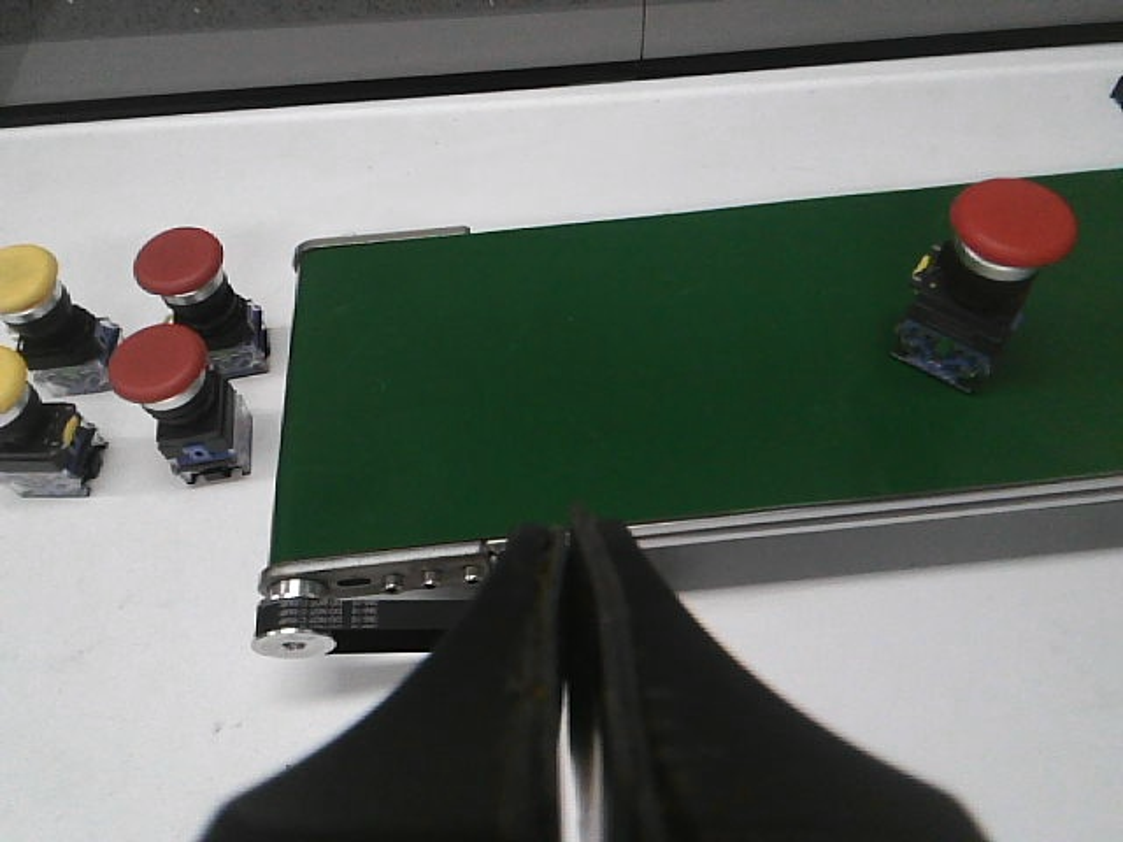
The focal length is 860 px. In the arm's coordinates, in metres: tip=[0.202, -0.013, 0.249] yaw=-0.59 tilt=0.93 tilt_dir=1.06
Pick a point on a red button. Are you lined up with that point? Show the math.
Red button: at (1011, 220)
Going straight down, the gripper lands at: (603, 832)
Error right in the image ≈ 0.142 m
Error up in the image ≈ 0.174 m
Image right, in the arm's axes = (cos(yaw), sin(yaw)) = (cos(-0.59), sin(-0.59)) = (0.831, -0.556)
Image up, in the arm's axes = (-sin(yaw), cos(yaw)) = (0.556, 0.831)
Move = error right * image right + error up * image up = 0.142 * (0.831, -0.556) + 0.174 * (0.556, 0.831) = (0.215, 0.066) m
New position = tip + move = (0.202, -0.013) + (0.215, 0.066) = (0.417, 0.053) m
Distance to move = sqrt(0.215^2 + 0.066^2) = 0.225 m
Lined up (within 0.02 m)? 0.225 >= 0.02, so no
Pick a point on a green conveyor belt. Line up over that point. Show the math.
Green conveyor belt: at (688, 363)
Going straight down, the gripper lands at: (603, 832)
Error right in the image ≈ 0.037 m
Error up in the image ≈ 0.161 m
Image right, in the arm's axes = (cos(yaw), sin(yaw)) = (cos(-0.59), sin(-0.59)) = (0.831, -0.556)
Image up, in the arm's axes = (-sin(yaw), cos(yaw)) = (0.556, 0.831)
Move = error right * image right + error up * image up = 0.037 * (0.831, -0.556) + 0.161 * (0.556, 0.831) = (0.120, 0.113) m
New position = tip + move = (0.202, -0.013) + (0.120, 0.113) = (0.322, 0.100) m
Distance to move = sqrt(0.120^2 + 0.113^2) = 0.165 m
Lined up already (within 0.02 m)? 0.165 >= 0.02, so no
